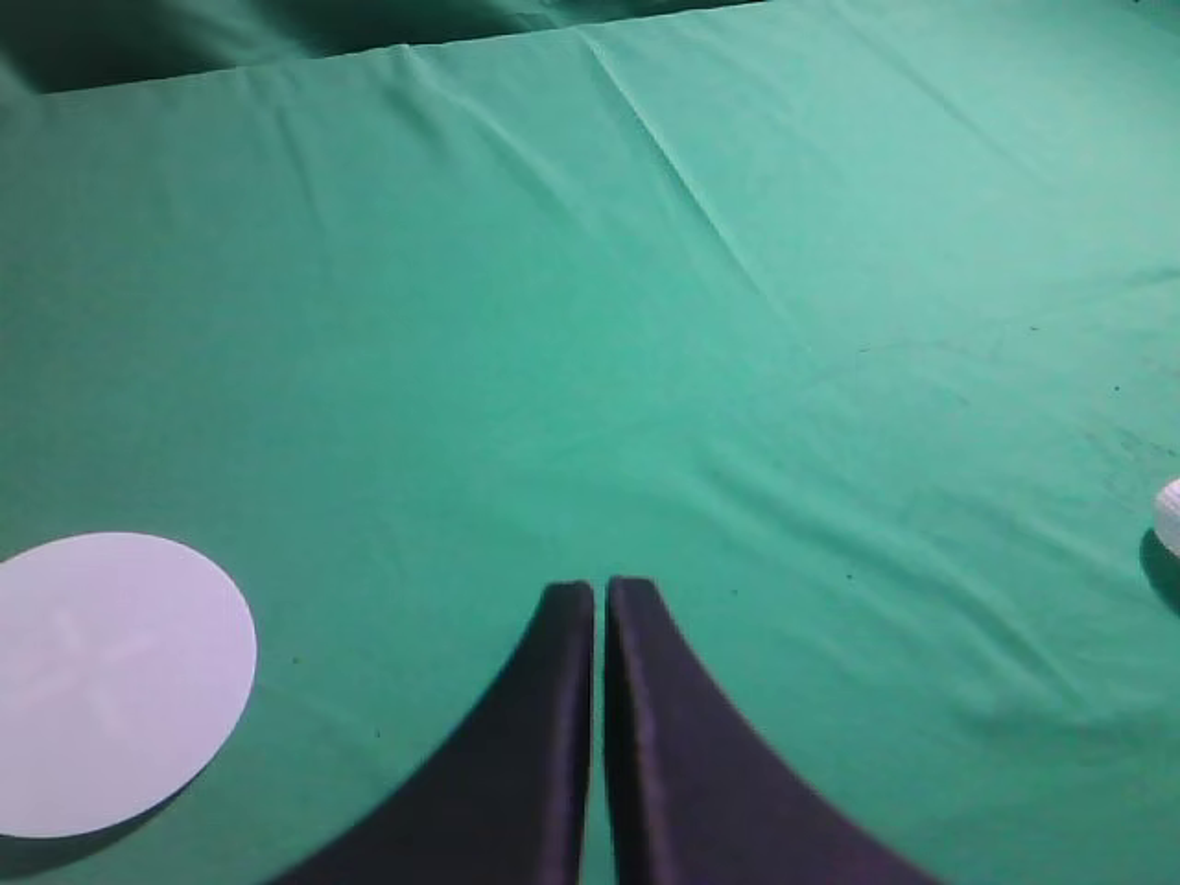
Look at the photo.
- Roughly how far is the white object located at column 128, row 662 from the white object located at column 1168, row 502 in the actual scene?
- The direct distance between the white object located at column 128, row 662 and the white object located at column 1168, row 502 works out to 45.3 cm.
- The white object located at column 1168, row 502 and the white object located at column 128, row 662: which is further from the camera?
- Of the two, the white object located at column 1168, row 502 and the white object located at column 128, row 662, the farther is the white object located at column 1168, row 502.
